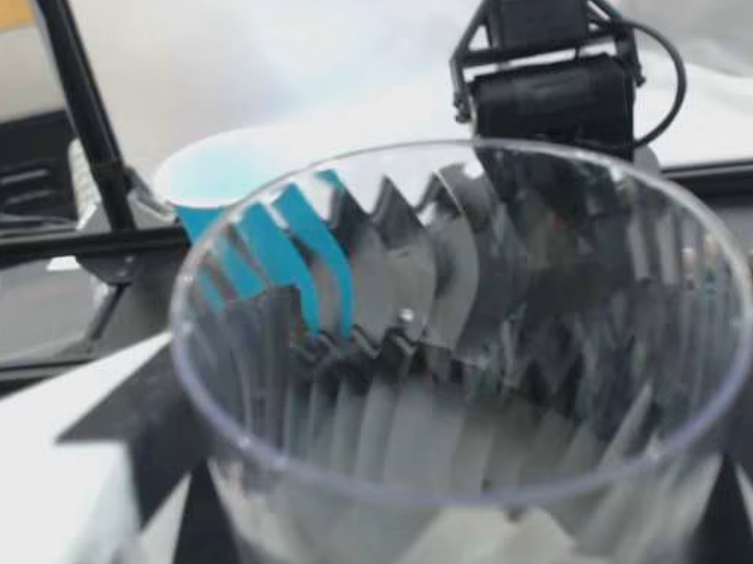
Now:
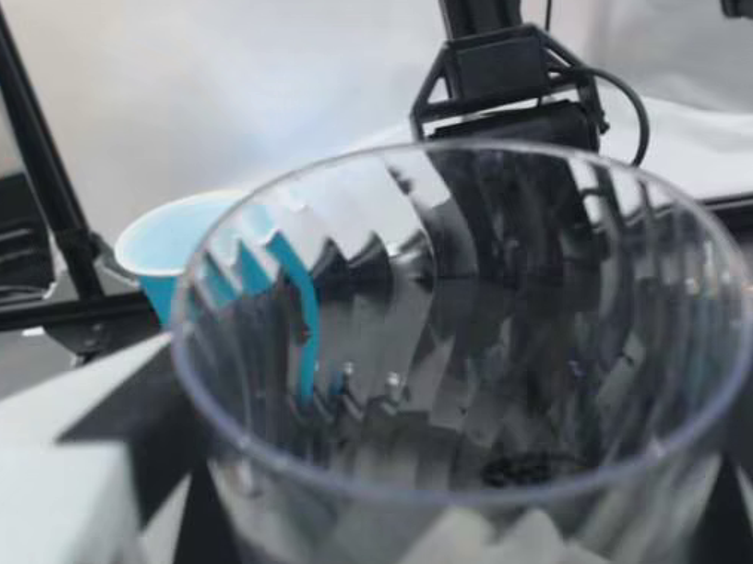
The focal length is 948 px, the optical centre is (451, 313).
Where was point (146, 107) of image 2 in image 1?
[179, 47]
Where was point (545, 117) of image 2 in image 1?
[583, 68]
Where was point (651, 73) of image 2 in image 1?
[684, 35]
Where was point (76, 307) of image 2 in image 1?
[108, 239]
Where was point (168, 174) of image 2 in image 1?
[198, 115]
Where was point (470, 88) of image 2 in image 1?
[510, 36]
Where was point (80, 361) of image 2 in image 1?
[113, 292]
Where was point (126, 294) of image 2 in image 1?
[159, 229]
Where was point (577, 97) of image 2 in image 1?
[615, 50]
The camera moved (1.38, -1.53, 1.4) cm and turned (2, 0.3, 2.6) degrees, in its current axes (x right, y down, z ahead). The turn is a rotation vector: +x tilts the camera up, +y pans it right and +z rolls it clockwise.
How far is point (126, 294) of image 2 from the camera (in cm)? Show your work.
Match in image 1: (159, 229)
Lens distortion: small
Without the rotation = (159, 229) rotated by (-2, -0.3, -2.6) degrees = (151, 276)
Disparity in x = 151 - 126 = 25 px
Pixels from centre = 151 - 451 = -300 px
Depth = (focal length * move right - pixels from centre * move ahead) / disparity = (948 * 1.38 - (-300) * 1.4) / 25 = (1308.24 - (-420)) / 25 = 1728.24 / 25 = 69.1 cm
